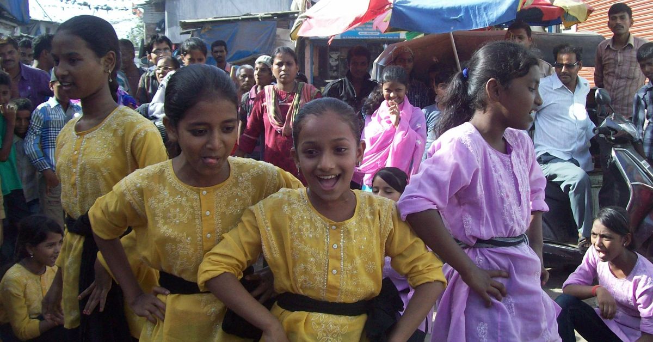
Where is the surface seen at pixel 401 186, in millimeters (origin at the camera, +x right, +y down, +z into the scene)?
(459, 94, 3156)

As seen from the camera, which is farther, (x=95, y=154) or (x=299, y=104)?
(x=299, y=104)

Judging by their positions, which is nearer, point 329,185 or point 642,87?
point 329,185

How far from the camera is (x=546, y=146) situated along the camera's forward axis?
16.1 feet

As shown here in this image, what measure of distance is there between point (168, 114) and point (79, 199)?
2.22ft

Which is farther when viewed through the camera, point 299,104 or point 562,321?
point 299,104

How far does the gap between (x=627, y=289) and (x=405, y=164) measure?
1976 mm

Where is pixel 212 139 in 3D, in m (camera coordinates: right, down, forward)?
(-0.39, -0.11, 1.76)

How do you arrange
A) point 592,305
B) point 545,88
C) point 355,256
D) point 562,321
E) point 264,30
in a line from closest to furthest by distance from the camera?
1. point 355,256
2. point 562,321
3. point 592,305
4. point 545,88
5. point 264,30

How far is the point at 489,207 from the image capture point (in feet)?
6.53

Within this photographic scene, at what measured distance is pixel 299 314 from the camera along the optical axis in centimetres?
170

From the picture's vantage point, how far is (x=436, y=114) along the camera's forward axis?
491cm

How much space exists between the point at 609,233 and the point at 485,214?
1.58 meters

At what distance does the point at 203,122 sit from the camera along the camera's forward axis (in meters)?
1.78

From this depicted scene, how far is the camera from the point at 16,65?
572 centimetres

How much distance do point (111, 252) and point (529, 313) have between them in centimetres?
161

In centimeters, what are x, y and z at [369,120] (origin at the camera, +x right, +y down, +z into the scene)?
(40, -47, 484)

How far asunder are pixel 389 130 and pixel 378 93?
1.44 feet

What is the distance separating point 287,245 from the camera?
172cm

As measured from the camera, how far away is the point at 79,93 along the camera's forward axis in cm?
220

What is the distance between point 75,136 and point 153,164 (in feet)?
1.64

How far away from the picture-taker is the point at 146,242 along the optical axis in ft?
6.37

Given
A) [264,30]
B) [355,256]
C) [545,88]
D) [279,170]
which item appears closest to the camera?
[355,256]
